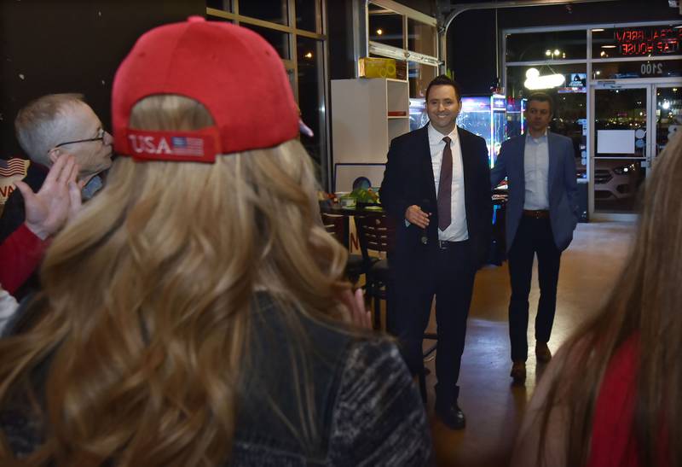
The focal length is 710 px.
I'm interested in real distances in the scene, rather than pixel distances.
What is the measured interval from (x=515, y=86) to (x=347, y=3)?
200 inches

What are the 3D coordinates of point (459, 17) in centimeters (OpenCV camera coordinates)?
(197, -358, 1183)

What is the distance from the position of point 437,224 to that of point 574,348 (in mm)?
2608

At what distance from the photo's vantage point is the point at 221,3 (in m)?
6.91

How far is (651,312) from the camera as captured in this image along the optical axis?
98cm

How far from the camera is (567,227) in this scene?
436cm

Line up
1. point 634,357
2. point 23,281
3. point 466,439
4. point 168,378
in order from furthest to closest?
point 466,439 → point 23,281 → point 634,357 → point 168,378

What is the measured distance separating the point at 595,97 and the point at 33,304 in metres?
12.2

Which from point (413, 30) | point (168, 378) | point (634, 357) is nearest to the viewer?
point (168, 378)

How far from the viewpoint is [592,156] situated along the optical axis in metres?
12.0

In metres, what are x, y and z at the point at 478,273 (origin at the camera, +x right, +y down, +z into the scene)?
(1.57, 0.46, 8.12)

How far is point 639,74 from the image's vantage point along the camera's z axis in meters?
11.7

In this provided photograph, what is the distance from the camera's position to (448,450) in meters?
3.57

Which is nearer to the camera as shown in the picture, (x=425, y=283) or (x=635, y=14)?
(x=425, y=283)

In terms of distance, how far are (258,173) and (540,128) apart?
3.95 meters

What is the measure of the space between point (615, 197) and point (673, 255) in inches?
476

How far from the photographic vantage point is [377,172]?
7500 millimetres

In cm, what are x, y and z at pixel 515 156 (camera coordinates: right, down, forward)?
(110, -49, 451)

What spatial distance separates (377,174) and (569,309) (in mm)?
2410

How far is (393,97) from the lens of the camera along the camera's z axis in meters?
8.39

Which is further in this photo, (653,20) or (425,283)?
(653,20)

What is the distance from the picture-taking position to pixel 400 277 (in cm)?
387

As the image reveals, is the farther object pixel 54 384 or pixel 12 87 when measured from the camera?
pixel 12 87
